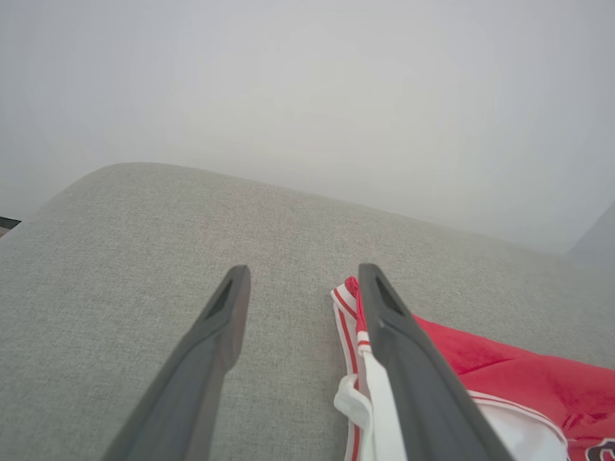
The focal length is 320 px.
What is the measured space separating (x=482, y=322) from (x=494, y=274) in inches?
3.30

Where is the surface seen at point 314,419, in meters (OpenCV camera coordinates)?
(0.004, 0.121, 0.202)

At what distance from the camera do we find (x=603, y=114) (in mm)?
515

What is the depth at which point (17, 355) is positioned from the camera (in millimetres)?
195

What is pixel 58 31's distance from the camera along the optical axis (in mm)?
466

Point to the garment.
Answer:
(541, 384)

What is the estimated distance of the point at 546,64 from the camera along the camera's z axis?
0.47 metres

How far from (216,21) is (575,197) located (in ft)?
2.40

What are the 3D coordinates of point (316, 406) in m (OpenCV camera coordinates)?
(0.006, 0.116, 0.208)

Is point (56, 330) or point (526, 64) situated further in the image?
point (526, 64)

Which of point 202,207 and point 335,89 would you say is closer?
point 202,207

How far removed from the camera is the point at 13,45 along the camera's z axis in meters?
0.47

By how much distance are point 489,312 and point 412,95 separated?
370mm

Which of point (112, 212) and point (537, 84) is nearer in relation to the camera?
point (112, 212)

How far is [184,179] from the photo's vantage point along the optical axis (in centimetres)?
38.0

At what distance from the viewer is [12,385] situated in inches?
7.15

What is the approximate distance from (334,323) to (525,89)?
1.694ft

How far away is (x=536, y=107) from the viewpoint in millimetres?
514
